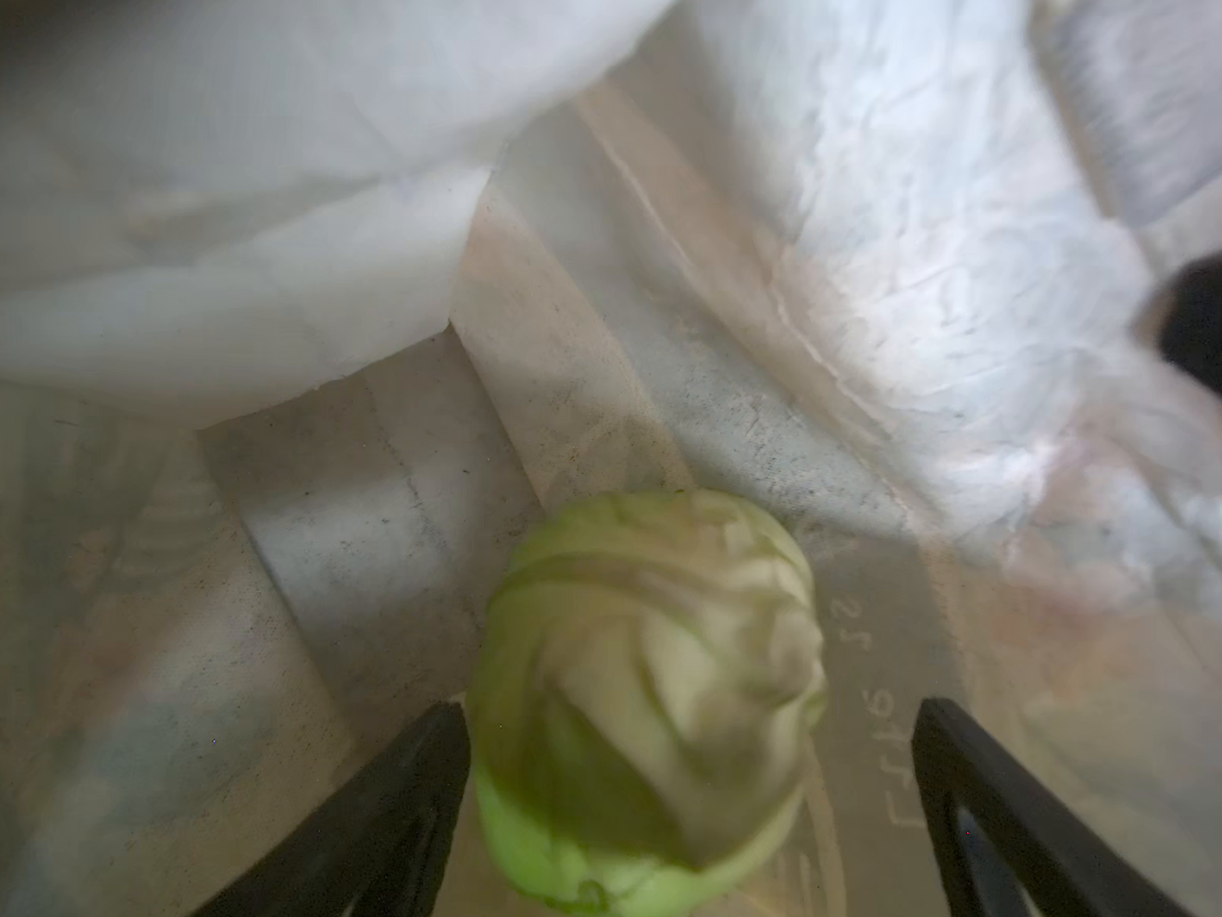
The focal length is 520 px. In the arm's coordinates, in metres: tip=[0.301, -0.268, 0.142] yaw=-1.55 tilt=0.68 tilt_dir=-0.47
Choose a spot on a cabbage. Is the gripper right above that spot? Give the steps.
Cabbage: at (643, 701)
Going straight down, the gripper lands at: (669, 725)
Gap right in the image ≈ -0.005 m
Gap up in the image ≈ 0.004 m
Image right, in the arm's axes = (cos(yaw), sin(yaw)) = (cos(-1.55), sin(-1.55)) = (0.021, -1.000)
Image up, in the arm's axes = (-sin(yaw), cos(yaw)) = (1.000, 0.021)
Move = gap right * image right + gap up * image up = -0.005 * (0.021, -1.000) + 0.004 * (1.000, 0.021) = (0.004, 0.005) m
Target = tip + move = (0.301, -0.268) + (0.004, 0.005) = (0.305, -0.263) m
Distance to move = sqrt(0.004^2 + 0.005^2) = 0.006 m
Lined up (within 0.02 m)? 0.006 < 0.02, so yes
